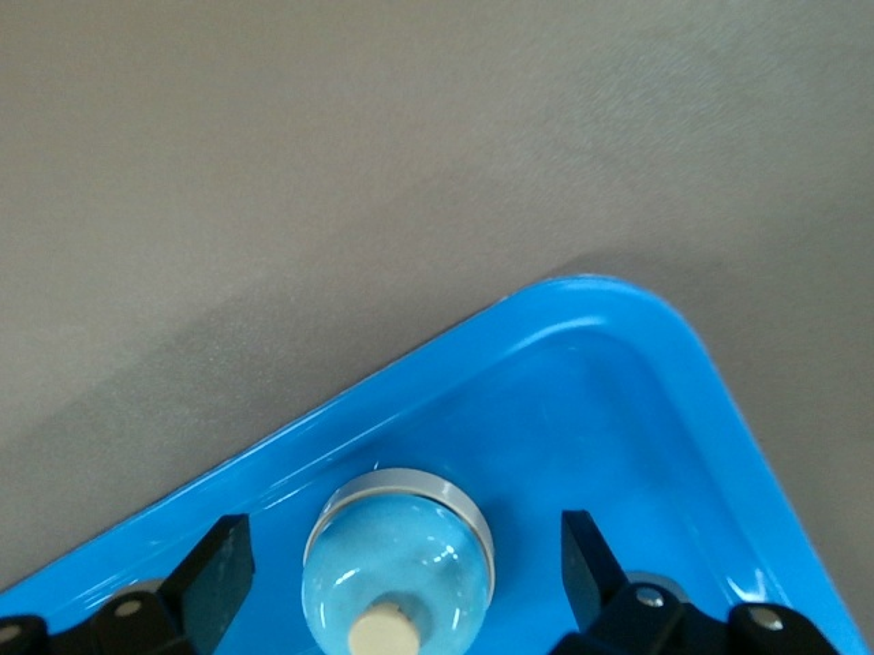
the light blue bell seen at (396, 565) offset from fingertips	0.2 cm to the left, then 0.6 cm down, then 1.4 cm back
